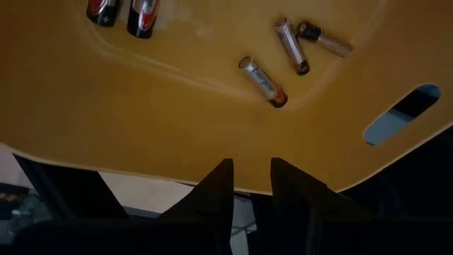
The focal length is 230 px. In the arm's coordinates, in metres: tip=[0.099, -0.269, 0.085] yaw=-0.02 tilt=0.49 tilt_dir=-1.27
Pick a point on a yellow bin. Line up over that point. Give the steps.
Yellow bin: at (142, 100)
Spot straight below the gripper: (222, 69)
Offset right in the image: about -0.056 m
Offset up in the image: about -0.001 m
Image right, in the arm's axes = (cos(yaw), sin(yaw)) = (cos(-0.02), sin(-0.02)) = (1.000, -0.020)
Image up, in the arm's axes = (-sin(yaw), cos(yaw)) = (0.020, 1.000)
Move = offset right * image right + offset up * image up = -0.056 * (1.000, -0.020) + (-0.001) * (0.020, 1.000) = (-0.056, 0.000) m
Target = tip + move = (0.099, -0.269) + (-0.056, 0.000) = (0.043, -0.269) m
Distance to move = sqrt((-0.056)^2 + 0.000^2) = 0.056 m
Lined up before the move (within 0.02 m)? 0.056 >= 0.02, so no
